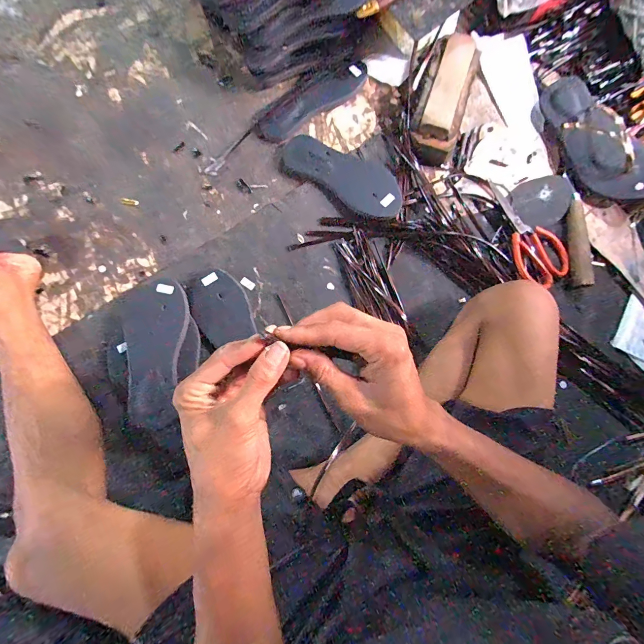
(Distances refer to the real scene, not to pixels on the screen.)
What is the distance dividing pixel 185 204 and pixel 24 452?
17.39 inches

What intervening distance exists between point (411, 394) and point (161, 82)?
0.733 metres

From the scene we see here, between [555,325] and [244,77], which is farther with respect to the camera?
[244,77]

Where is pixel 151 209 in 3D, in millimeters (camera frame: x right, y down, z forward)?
(-306, -201, 599)

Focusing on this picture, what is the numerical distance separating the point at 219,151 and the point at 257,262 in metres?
0.228

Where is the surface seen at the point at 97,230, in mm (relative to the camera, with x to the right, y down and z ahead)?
(-399, -162, 593)

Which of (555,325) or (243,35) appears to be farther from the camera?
(243,35)

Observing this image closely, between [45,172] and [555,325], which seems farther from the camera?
[45,172]

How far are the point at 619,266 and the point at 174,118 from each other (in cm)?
84.7

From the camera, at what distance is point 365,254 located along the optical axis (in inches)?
21.65

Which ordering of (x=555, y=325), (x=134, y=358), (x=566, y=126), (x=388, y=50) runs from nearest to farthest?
(x=555, y=325) → (x=134, y=358) → (x=566, y=126) → (x=388, y=50)

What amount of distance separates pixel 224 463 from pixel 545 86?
821mm

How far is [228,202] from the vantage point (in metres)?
0.599

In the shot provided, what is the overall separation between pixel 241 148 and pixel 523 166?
522 millimetres

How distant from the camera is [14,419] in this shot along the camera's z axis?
47.3 cm

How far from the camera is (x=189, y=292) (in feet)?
1.793

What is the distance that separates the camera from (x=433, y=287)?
22.40 inches

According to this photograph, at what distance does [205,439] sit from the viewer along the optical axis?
25.0cm

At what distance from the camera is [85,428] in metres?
0.509

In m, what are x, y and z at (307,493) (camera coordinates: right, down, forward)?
(-0.020, 0.240, 0.461)

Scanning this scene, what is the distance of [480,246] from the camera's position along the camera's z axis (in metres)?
0.547

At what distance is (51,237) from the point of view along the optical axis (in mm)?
595

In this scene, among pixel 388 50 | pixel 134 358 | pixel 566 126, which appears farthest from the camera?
pixel 388 50
